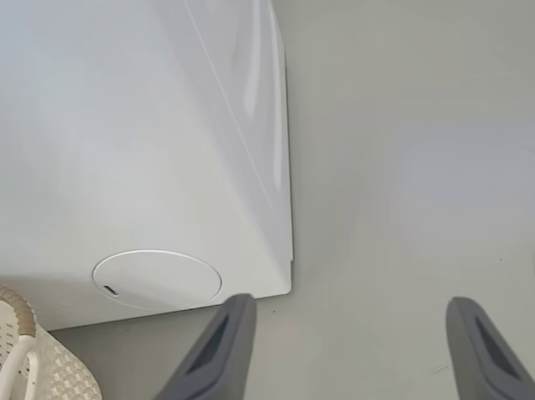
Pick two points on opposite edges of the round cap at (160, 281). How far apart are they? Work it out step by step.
Real size ≈ 10.4 cm
Edge pixels: (93, 281), (221, 281)
Apparent size = 221 - 93 = 128 px
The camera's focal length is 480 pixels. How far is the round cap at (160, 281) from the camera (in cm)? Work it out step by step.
Depth = focal length · real size / apparent size = 480 · 10.4 / 128 = 39.0 cm
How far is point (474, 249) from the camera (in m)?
0.45
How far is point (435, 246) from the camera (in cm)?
46.2
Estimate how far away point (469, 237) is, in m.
0.46
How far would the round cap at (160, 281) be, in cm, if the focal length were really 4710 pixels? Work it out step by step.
Depth = focal length · real size / apparent size = 4710 · 10.4 / 128 = 382.7 cm
